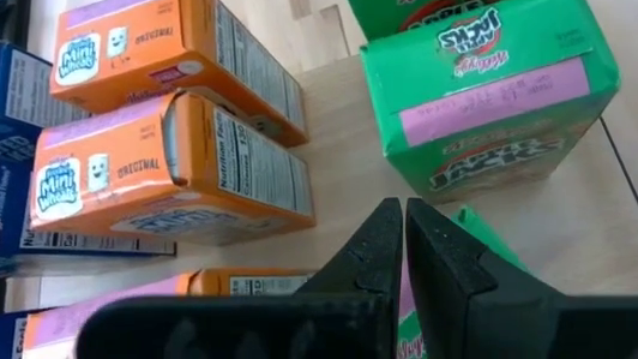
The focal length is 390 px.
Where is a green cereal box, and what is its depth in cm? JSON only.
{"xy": [493, 82], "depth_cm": 11.5}
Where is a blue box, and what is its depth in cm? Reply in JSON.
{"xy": [19, 107], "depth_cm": 18.4}
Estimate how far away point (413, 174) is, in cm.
15.0
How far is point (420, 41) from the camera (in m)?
0.13
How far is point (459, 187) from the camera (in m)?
0.19
